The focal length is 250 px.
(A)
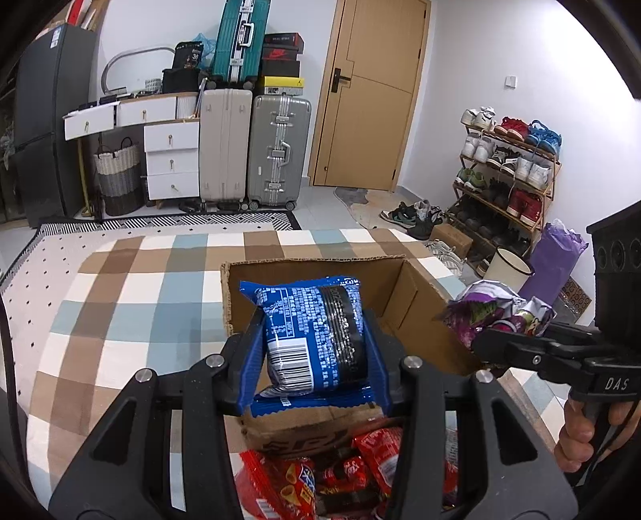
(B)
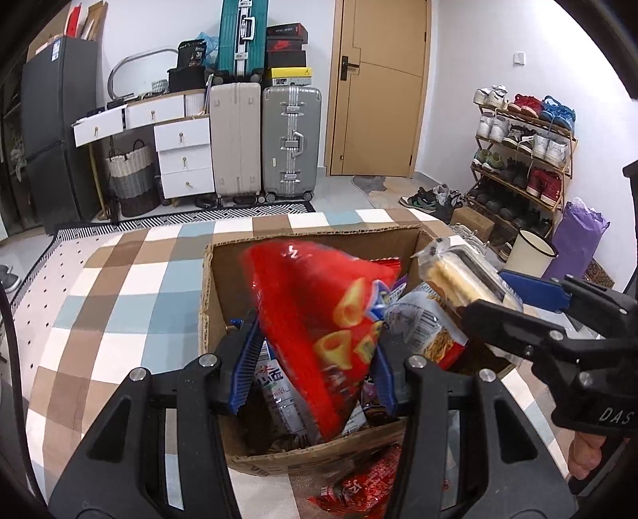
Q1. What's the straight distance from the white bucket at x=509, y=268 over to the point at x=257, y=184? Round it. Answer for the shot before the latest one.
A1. About 148 cm.

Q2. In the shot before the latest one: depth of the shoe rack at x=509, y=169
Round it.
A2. About 100 cm.

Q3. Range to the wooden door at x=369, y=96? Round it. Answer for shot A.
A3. About 180 cm.

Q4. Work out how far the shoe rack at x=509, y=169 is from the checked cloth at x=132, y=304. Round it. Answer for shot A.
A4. About 161 cm.

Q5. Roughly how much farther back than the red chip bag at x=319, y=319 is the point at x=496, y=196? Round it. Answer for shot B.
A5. About 115 cm.

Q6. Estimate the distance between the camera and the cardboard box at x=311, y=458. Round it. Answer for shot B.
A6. About 7 cm.

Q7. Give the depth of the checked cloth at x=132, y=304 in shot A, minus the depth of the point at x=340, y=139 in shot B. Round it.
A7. -166 cm.

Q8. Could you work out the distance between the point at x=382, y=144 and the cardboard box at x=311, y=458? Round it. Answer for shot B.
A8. About 231 cm.

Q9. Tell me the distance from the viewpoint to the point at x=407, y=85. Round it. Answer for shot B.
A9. About 173 cm.

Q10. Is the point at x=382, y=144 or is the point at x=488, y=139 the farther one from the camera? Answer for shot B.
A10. The point at x=382, y=144.

